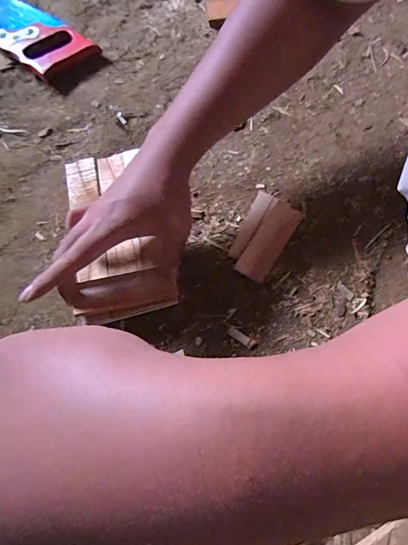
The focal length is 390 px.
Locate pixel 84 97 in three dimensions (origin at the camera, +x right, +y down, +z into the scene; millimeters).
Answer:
(-158, -244, 563)

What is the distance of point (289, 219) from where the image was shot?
18.01 inches

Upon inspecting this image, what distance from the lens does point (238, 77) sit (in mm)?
369

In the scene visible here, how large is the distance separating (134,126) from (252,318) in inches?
11.98

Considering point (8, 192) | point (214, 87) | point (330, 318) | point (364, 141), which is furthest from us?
point (8, 192)

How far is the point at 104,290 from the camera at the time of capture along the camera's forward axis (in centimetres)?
44.3

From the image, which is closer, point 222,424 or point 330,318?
point 222,424

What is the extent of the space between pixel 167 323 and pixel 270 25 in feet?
1.046

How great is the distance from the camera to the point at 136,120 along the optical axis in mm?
539

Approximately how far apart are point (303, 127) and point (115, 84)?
27.3 centimetres

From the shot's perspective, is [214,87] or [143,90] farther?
[143,90]

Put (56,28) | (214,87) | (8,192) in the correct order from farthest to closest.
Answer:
1. (56,28)
2. (8,192)
3. (214,87)

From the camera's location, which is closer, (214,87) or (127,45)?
(214,87)

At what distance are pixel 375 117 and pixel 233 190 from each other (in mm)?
222

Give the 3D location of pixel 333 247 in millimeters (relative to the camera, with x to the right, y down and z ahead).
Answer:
(158, -29, 444)

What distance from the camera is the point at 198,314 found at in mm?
446

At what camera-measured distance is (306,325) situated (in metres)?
0.421

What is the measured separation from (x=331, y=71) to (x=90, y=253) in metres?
0.423

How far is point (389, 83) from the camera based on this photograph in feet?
1.659

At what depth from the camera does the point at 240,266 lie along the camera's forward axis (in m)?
0.452

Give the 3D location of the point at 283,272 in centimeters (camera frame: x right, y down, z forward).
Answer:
(9.5, 0.0, 44.2)

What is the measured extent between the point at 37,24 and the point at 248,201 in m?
0.419

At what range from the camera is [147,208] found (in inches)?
15.10
